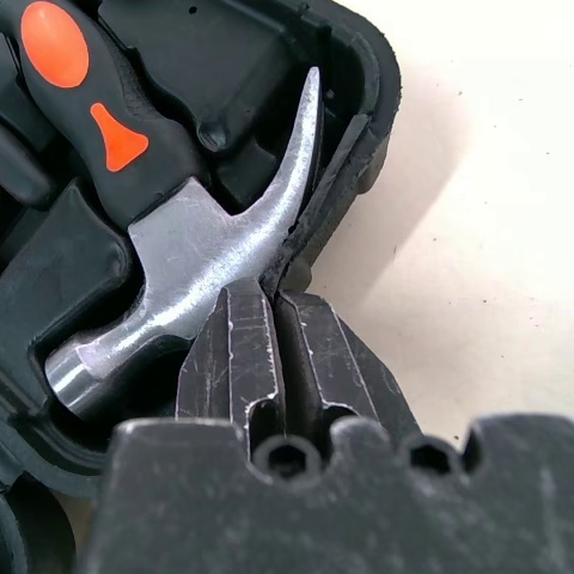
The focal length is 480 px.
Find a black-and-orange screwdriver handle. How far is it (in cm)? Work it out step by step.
Location: (138, 154)
Opposite edges: (48, 117), (127, 61)
Size in the image = sqrt((127 - 48)^2 + (117 - 61)^2) = 97 px
Actual size: about 2.8 cm
Distance from the camera = focal length * actual size / size in the image = 480 * 2.8 / 97 = 13.9 cm
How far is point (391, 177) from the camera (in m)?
0.14
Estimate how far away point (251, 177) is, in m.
0.13
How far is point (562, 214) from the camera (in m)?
0.12
